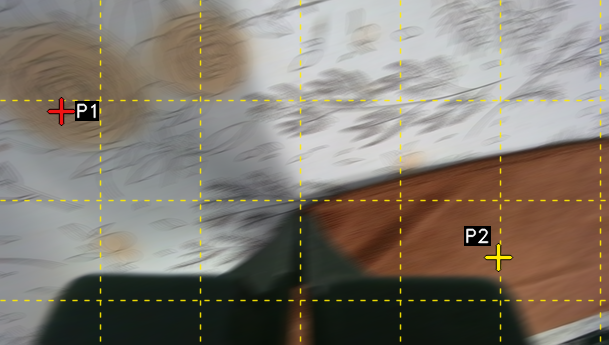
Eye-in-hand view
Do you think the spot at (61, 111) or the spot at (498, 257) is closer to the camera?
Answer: spot at (61, 111)
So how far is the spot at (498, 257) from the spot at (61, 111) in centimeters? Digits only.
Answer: 27.7
